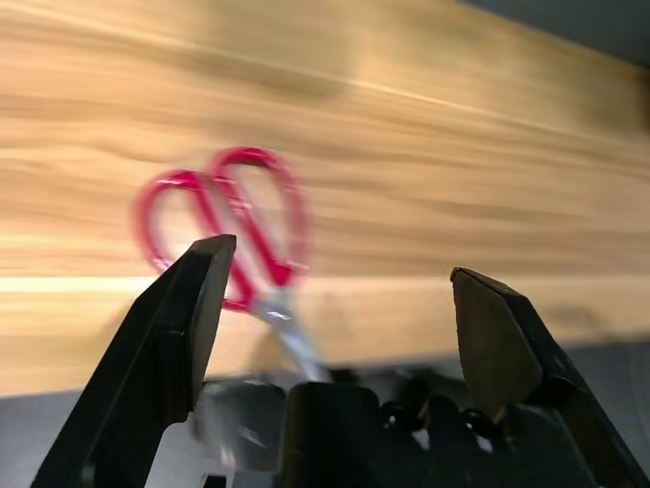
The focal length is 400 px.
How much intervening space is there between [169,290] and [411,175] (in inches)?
8.07

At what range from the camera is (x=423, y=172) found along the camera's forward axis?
269 mm

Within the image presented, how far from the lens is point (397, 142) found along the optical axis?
268 millimetres

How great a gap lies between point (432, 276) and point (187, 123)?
0.173 metres

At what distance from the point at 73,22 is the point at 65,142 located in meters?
0.071

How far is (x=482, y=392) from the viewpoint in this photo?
98 mm

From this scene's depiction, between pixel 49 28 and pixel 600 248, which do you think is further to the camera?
pixel 600 248

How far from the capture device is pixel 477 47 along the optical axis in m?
0.307

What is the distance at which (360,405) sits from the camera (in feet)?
0.206

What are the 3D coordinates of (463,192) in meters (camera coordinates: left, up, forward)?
(-0.098, 0.038, 0.275)

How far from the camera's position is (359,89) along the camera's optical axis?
0.267 metres

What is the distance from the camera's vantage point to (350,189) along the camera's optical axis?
250 mm

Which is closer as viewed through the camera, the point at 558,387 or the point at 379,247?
the point at 558,387

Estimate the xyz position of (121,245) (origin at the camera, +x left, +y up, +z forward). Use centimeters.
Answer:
(10.2, 0.1, 20.5)

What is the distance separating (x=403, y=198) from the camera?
260 mm

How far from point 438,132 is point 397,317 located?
13.3cm

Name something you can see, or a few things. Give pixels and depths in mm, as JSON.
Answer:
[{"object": "scissors", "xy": [266, 253], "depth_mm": 225}]

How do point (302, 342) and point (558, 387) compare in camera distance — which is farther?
point (302, 342)
